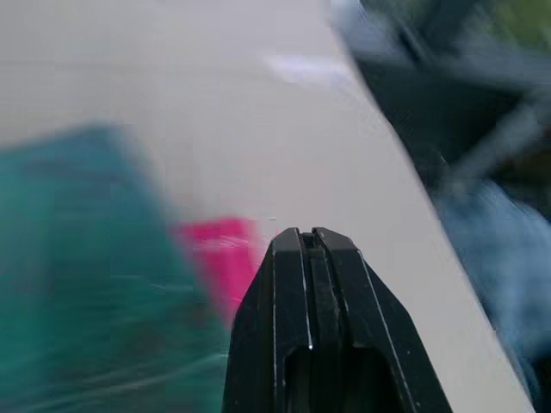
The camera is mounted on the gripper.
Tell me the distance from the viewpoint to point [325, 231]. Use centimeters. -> 9.1 cm.
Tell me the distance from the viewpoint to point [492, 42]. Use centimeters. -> 84.8 cm.
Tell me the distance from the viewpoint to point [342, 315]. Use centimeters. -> 6.3 cm.
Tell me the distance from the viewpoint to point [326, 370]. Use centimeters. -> 5.9 cm.
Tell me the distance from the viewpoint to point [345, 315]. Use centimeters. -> 6.2 cm.
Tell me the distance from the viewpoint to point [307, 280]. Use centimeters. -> 6.9 cm.
